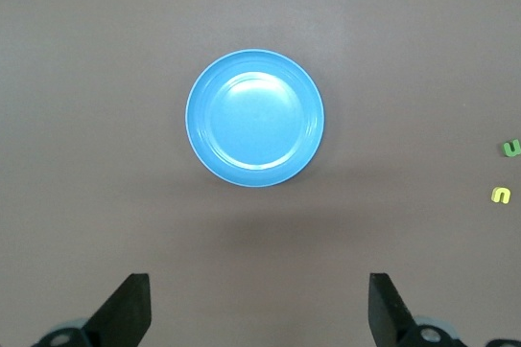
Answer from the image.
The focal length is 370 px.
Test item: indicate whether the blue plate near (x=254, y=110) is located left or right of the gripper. Left
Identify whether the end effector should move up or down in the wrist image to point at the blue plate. Up
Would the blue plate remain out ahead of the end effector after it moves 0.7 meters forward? No
